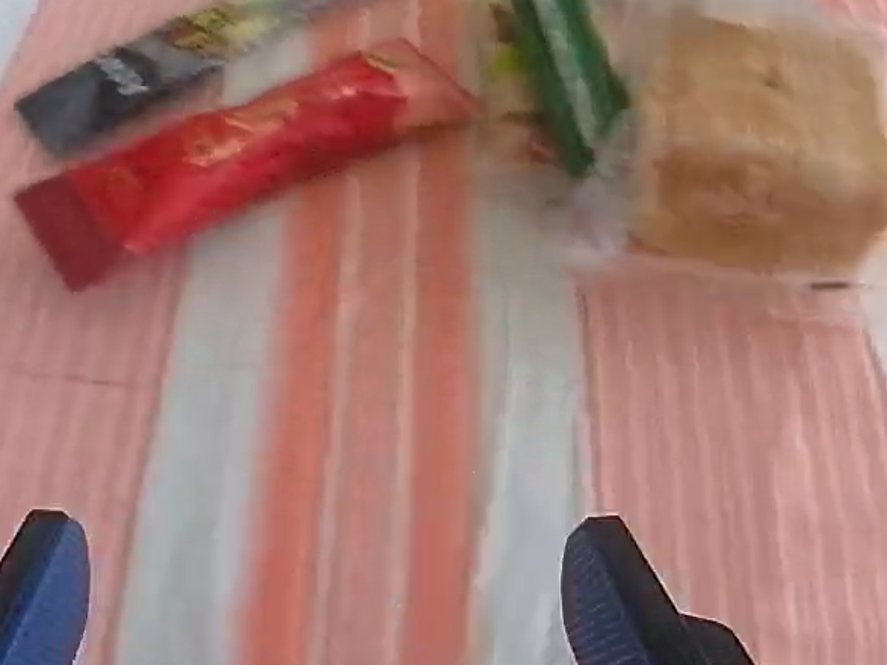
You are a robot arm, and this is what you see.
Not the length, the width: how wide is the red packet? I need it in centimeters. Digits only.
2.4
Please tell me the depth of the bread as seen from the camera. I need it in centimeters. Digits only.
18.5
